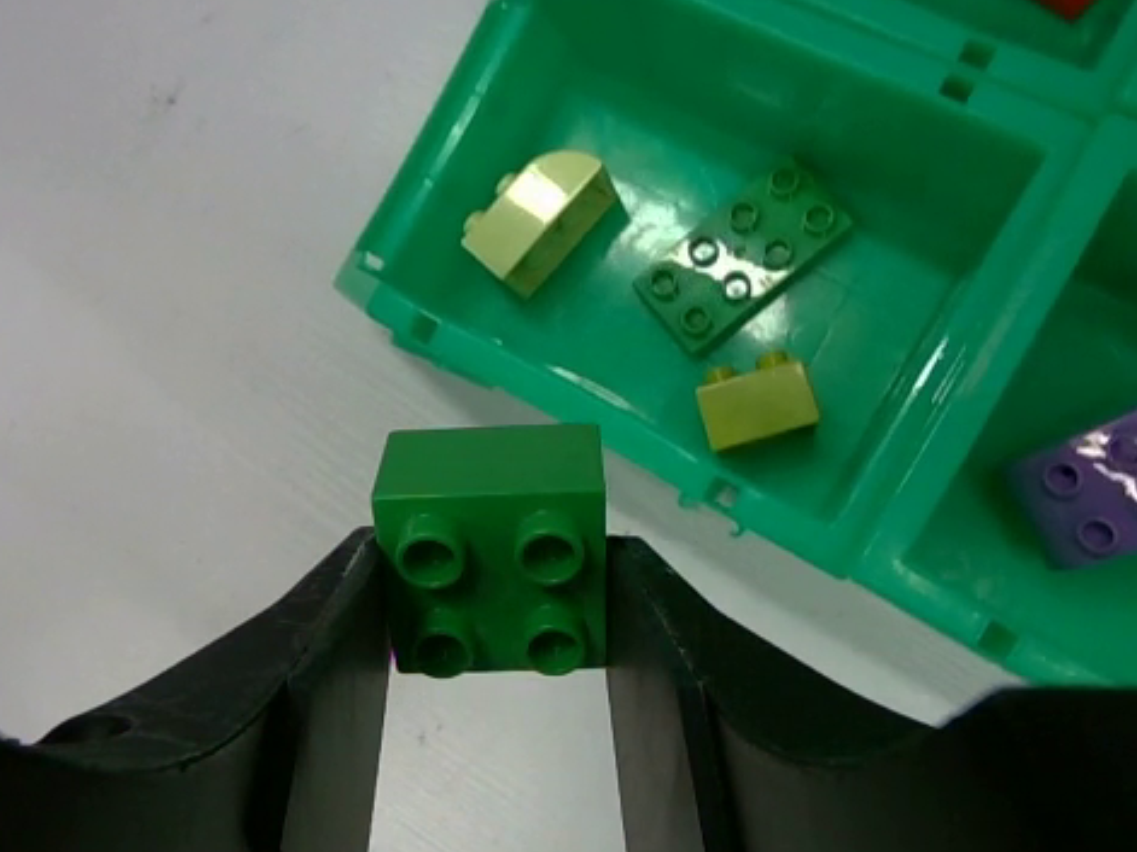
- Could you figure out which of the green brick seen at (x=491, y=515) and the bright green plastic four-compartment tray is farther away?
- The bright green plastic four-compartment tray is the more distant one.
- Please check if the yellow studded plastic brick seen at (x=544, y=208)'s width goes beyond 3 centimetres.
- yep
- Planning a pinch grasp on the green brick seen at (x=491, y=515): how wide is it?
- Just about 3.0 centimetres.
